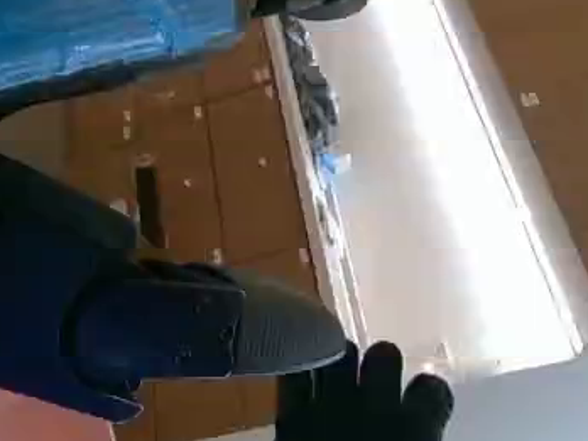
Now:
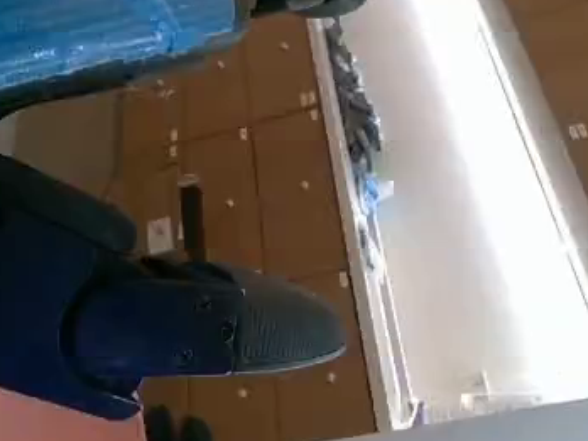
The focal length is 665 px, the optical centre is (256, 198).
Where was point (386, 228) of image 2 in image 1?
[344, 202]
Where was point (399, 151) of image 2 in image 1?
[355, 123]
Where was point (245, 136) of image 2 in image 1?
[200, 114]
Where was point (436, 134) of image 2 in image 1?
[391, 106]
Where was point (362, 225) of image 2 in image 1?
[320, 200]
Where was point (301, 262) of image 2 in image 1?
[261, 240]
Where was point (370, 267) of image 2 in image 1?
[330, 242]
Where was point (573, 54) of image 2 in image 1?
[523, 23]
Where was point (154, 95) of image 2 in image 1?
hidden
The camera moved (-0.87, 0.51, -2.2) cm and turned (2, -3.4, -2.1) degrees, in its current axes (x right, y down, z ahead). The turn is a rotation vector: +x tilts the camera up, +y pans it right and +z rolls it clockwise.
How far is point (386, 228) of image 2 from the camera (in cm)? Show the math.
In image 1: (344, 202)
Lens distortion: small
Corrected for the turn = (344, 202) rotated by (-2, 3.4, 2.1) degrees = (384, 229)
Parallax in x = 384 − 386 = -2 px, too small to triangulate
Depth ≈ 230.2 cm
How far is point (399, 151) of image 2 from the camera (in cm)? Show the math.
In image 1: (355, 123)
Lens distortion: small
Corrected for the turn = (355, 123) rotated by (-2, 3.4, 2.1) degrees = (398, 150)
Parallax in x = 398 − 399 = -1 px, too small to triangulate
Depth ≈ 245.1 cm
